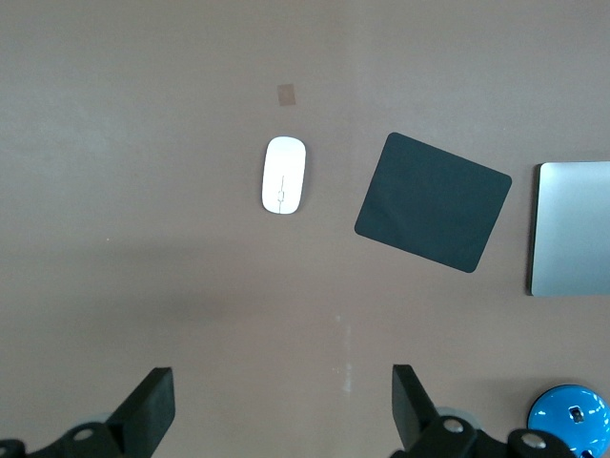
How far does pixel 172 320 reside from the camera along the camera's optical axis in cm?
58.8

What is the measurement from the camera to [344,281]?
0.586 m

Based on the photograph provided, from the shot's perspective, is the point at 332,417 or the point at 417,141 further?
the point at 332,417

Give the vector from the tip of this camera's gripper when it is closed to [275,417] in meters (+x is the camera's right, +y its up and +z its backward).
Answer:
(-0.044, -0.248, -0.454)

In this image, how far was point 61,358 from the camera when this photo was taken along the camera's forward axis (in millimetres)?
592

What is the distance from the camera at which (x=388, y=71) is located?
541 mm

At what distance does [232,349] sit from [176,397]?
126 millimetres

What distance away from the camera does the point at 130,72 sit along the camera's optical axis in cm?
53.1

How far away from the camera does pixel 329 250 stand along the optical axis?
57.8 centimetres

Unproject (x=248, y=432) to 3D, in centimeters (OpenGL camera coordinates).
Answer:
(-10.1, -33.8, -62.1)

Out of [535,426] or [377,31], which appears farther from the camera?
[535,426]

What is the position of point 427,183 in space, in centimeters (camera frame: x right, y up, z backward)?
(18.4, 7.6, -56.7)

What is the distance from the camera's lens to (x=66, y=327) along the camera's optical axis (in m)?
0.585

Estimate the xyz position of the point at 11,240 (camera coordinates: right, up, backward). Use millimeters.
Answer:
(-455, -12, -562)

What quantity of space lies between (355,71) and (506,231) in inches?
13.43

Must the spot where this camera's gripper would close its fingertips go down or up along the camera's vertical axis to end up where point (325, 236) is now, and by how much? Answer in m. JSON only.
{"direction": "up", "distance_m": 0.058}

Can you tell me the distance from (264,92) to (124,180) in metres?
0.249

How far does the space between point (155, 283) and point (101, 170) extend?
19.0 centimetres

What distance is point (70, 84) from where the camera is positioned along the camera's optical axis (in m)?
0.532

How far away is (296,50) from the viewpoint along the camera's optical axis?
1.751 feet

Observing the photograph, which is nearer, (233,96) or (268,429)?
(233,96)

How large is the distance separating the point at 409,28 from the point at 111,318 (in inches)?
24.96

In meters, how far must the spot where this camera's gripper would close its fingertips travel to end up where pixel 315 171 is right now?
0.426

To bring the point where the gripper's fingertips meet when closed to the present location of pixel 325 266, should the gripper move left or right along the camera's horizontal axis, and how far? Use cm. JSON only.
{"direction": "right", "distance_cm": 3.8}

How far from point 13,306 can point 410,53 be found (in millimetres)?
723
